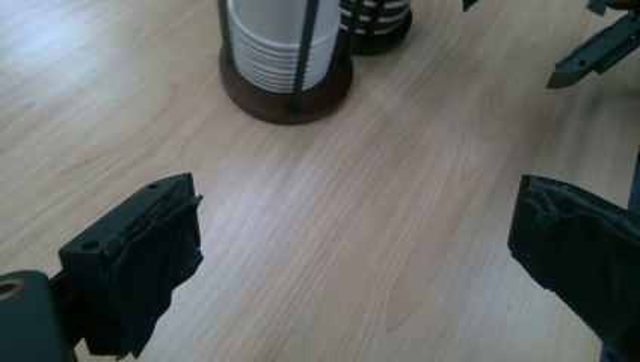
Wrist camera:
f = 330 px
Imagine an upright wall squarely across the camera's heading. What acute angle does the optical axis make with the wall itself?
27 degrees.
